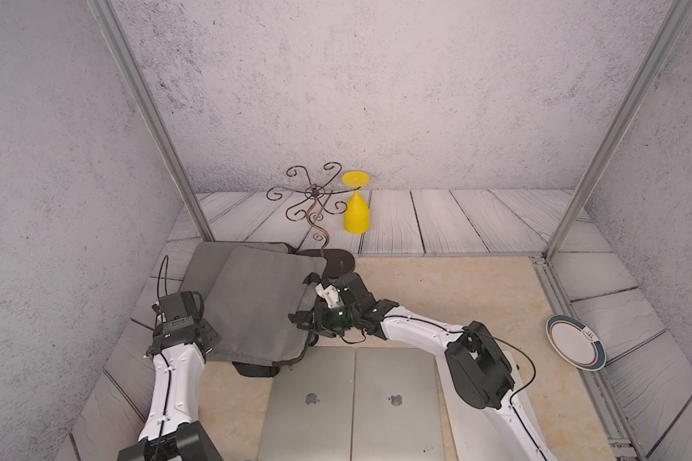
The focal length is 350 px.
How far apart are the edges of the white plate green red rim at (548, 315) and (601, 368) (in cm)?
19.0
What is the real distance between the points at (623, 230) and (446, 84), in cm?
59.9
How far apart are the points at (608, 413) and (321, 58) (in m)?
1.123
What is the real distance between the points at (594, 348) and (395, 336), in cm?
66.4
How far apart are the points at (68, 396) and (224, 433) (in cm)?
33.0
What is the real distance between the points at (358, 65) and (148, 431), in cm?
83.5
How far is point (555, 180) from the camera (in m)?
1.054
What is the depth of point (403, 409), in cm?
87.5
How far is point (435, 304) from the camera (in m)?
1.118
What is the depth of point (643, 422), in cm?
86.2
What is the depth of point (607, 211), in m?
0.980
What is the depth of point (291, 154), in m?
0.991
